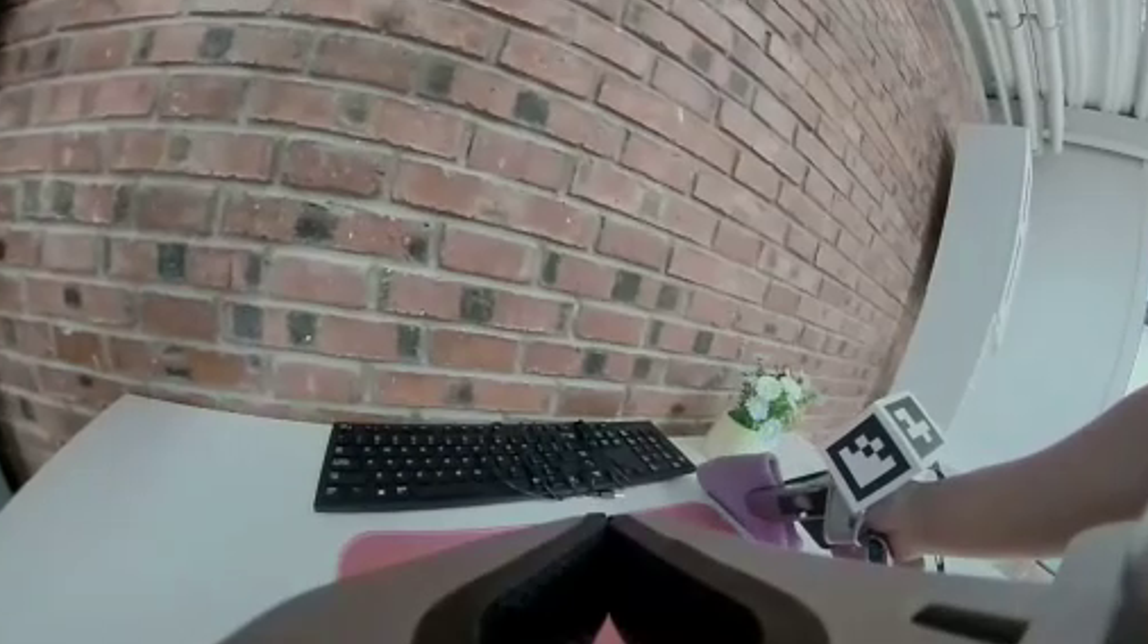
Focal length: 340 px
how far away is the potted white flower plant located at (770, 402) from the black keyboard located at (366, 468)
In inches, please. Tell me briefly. About 19.4 inches, straight-line.
